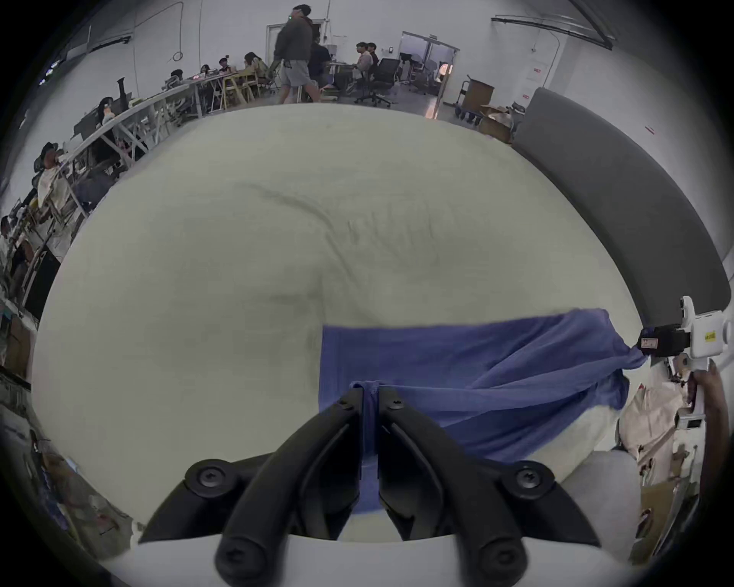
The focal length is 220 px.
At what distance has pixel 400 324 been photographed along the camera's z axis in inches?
9.77

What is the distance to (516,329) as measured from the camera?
0.26m

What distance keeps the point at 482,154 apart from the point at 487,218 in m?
0.53

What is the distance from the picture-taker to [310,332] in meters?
0.23

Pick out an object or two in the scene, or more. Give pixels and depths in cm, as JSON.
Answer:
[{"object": "shirt", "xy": [456, 370], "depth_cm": 17.8}]

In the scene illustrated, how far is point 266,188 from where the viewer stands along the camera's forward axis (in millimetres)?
353

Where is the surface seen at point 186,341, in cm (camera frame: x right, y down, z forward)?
(-21.3, 5.6, 19.6)

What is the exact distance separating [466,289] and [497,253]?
0.13 metres

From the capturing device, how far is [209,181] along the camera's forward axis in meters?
0.36

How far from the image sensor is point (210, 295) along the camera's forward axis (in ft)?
0.75

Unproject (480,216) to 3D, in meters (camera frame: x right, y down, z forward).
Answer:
(0.238, -0.163, 0.401)

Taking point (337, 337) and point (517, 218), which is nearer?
point (337, 337)

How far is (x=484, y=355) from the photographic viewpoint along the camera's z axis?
0.19 metres

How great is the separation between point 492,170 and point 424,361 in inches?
29.32

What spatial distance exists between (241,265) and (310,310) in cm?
12.1

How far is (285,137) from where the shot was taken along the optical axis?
0.51 m

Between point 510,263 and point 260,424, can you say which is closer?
point 260,424

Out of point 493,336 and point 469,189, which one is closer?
point 493,336
